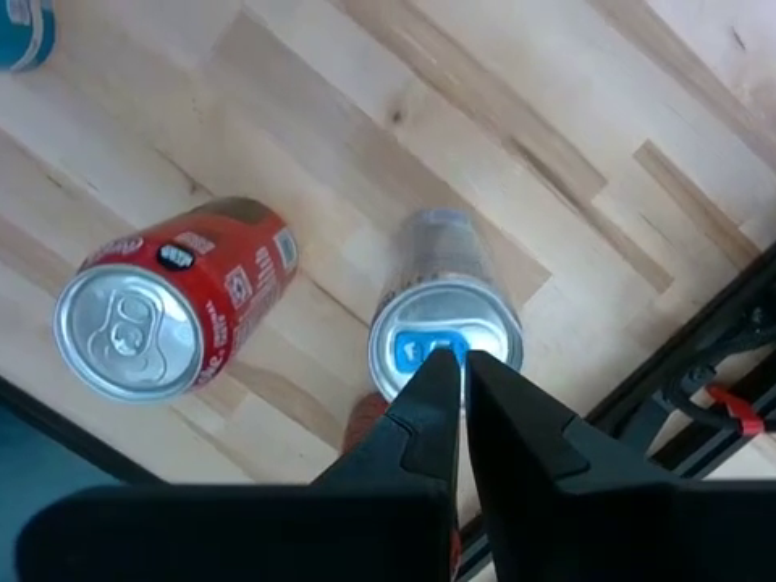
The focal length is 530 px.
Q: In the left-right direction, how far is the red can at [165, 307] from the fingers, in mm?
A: left: 102 mm
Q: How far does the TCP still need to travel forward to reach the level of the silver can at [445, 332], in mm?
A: approx. 61 mm
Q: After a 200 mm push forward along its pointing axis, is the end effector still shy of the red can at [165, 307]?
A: nope
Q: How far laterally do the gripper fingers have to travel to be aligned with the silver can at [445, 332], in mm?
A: left: 2 mm
